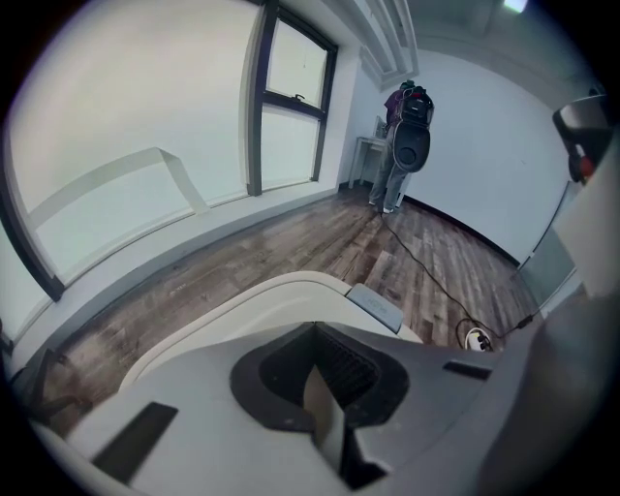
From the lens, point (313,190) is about 1.501 m away.
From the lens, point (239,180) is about 1.082 m away.
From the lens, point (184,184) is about 0.726 m away.
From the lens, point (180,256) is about 0.637 m away.
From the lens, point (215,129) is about 0.715 m away.
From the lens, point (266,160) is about 1.166 m away.
